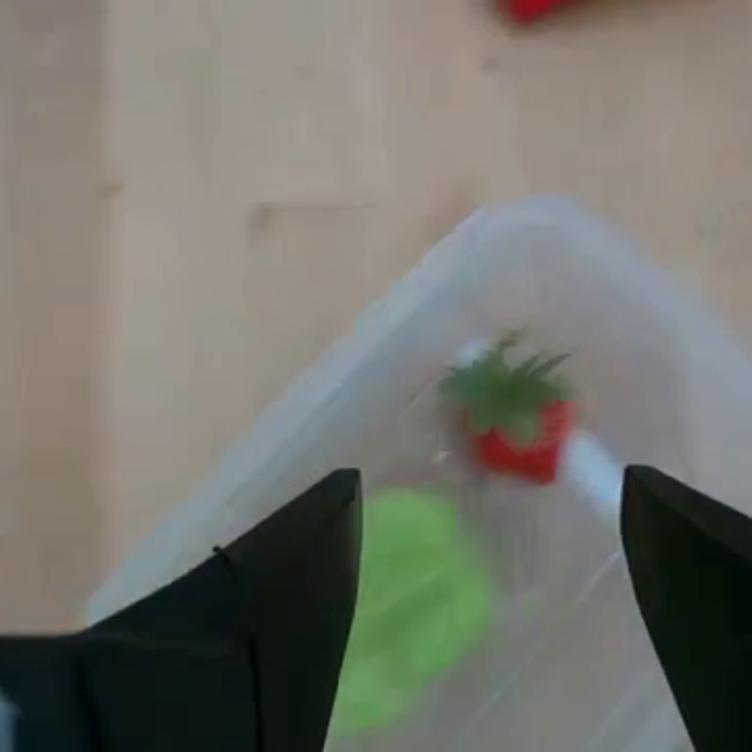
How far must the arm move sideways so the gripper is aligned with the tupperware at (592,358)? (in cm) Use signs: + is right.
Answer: 4.5
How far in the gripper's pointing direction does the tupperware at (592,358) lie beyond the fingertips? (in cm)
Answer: 11.7
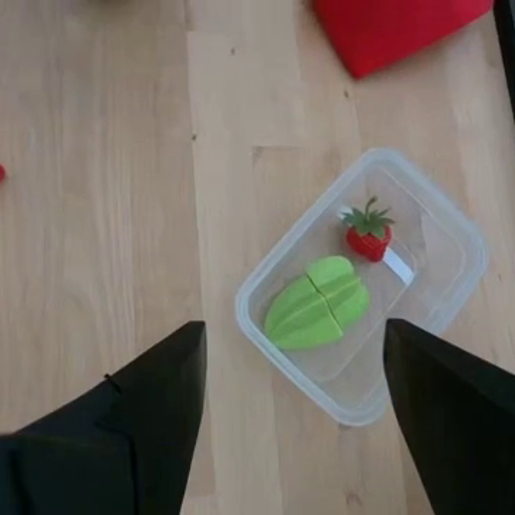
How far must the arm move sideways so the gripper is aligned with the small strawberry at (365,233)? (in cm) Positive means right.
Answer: 7.5
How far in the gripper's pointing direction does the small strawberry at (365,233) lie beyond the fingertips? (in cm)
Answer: 23.1
